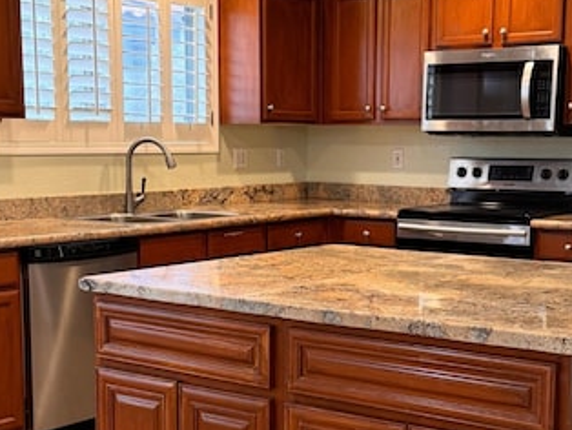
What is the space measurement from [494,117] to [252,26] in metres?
1.43

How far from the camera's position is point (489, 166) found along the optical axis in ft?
18.5

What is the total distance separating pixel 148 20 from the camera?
17.6ft

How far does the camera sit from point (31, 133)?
15.7 feet

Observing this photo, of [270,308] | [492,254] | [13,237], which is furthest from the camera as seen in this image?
[492,254]

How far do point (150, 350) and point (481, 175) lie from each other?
3344 millimetres

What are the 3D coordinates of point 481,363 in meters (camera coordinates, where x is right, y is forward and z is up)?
(0.42, 2.12, -0.32)

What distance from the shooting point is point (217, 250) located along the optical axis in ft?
16.0

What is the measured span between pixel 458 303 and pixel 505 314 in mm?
162

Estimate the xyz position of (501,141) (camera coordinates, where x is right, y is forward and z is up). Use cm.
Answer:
(121, 564, 41)

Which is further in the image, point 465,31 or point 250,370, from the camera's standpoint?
point 465,31

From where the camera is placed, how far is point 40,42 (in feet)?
15.7

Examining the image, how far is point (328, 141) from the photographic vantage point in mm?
6390

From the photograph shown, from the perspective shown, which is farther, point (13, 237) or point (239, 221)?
point (239, 221)

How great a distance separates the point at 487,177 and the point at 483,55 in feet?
2.45

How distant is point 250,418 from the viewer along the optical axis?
8.26 feet

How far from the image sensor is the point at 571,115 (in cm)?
509

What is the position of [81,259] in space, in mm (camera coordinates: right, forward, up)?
(-847, 4183, -185)

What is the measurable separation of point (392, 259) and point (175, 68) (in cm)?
272

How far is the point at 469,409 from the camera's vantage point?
2157 millimetres

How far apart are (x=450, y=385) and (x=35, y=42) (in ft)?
10.6

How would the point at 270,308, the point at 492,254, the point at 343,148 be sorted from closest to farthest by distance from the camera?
the point at 270,308, the point at 492,254, the point at 343,148

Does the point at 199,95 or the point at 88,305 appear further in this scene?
the point at 199,95
